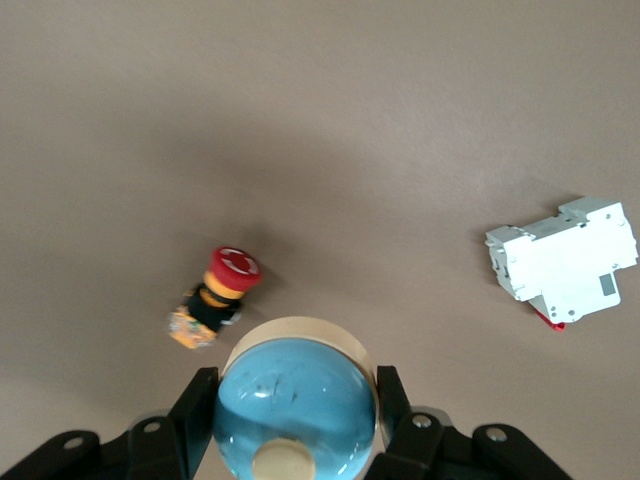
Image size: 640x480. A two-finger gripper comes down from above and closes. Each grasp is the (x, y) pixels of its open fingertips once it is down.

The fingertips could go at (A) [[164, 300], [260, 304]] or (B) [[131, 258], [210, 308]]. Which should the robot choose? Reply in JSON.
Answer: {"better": "A", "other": "finger_hits_object"}

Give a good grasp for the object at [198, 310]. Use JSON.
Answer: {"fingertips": [[186, 275], [252, 320]]}

